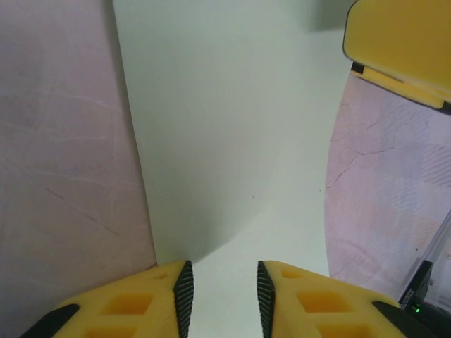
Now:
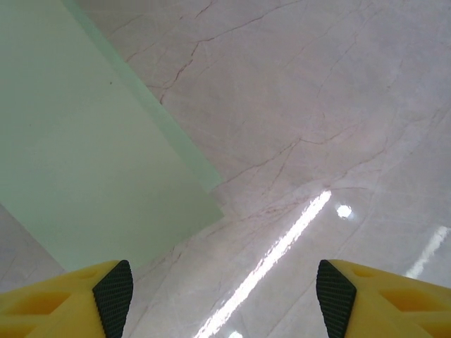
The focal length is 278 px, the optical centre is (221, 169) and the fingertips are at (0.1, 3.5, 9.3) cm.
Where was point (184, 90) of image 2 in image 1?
[334, 194]
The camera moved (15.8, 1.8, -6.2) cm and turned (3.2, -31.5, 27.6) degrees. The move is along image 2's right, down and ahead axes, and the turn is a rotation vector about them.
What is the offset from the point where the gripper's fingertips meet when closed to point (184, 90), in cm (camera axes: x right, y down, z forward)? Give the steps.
Match in image 1: (334, 194)
Lens distortion: small
With the camera's turn undone = (334, 194) rotated by (-3.2, 31.5, -27.6) degrees = (593, 91)
Shift in x = 593 − 184 = 409 px
Pixels from centre = 593 − 221 = 372 px
Depth = (focal length × move right − pixels from centre × move ahead) / shift = (278 × 15.8 − 372 × (-6.2)) / 409 = (4392.4 − (-2306.4)) / 409 = 6698.8 / 409 = 16.4 cm
Right of the camera = (x − centre x) × depth / focal length = (184 − 221) × 16.4 / 278 = -2.2 cm
Down from the camera = (y − centre y) × depth / focal length = (90 − 169) × 16.4 / 278 = -4.7 cm
Offset = (right, down, depth) − fingertips = (-2.2, -4.7, 16.4) − (0.1, 3.5, 9.3) = (-2.3, -8.2, 7.1) cm
If I closed now, would that point be between the fingertips? no
